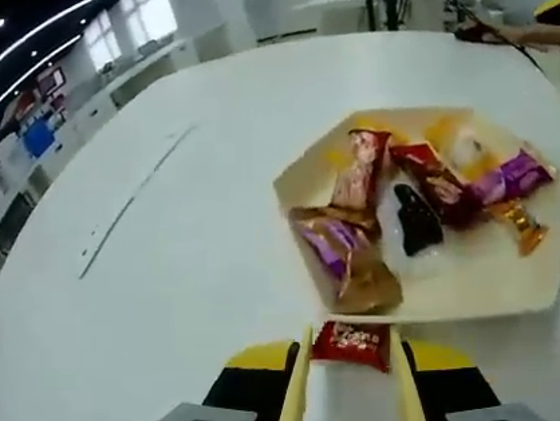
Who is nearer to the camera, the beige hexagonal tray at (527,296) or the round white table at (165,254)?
beige hexagonal tray
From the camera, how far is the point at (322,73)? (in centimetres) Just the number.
44.0
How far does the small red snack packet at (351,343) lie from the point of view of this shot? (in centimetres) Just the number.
12.5
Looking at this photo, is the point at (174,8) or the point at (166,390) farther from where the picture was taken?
point at (174,8)
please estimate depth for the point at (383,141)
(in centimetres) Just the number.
19.5
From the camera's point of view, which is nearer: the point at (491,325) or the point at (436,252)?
point at (491,325)
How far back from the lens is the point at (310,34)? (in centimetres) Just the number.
388.4
